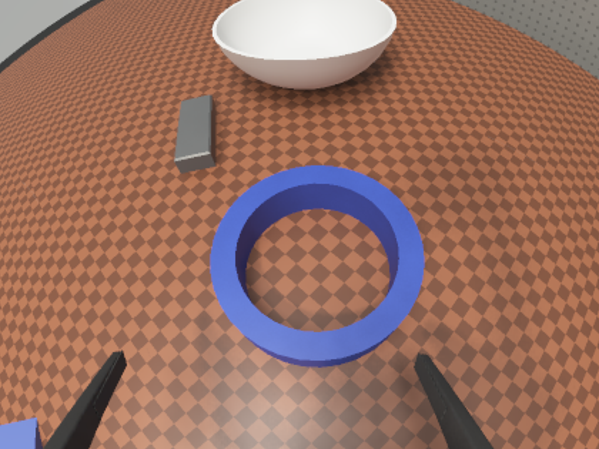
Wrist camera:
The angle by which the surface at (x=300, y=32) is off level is 42 degrees.
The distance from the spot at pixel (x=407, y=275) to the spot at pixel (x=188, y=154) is 6 inches.
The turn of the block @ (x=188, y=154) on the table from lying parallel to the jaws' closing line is 83 degrees.
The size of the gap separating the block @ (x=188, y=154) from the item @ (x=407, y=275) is 2 inches.
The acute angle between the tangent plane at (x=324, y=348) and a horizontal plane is 0 degrees.
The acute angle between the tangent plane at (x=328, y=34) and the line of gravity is 50 degrees.
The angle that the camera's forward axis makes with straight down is 31 degrees.
